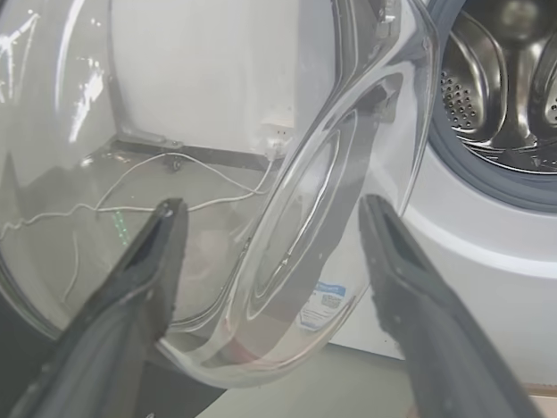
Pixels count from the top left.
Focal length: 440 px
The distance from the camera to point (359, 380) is 69.5 cm.
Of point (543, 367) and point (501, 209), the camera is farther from point (543, 367).
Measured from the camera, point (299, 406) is 65.9 cm away.
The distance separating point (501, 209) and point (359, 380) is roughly 34.4 cm.
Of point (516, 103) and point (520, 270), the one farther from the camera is point (516, 103).
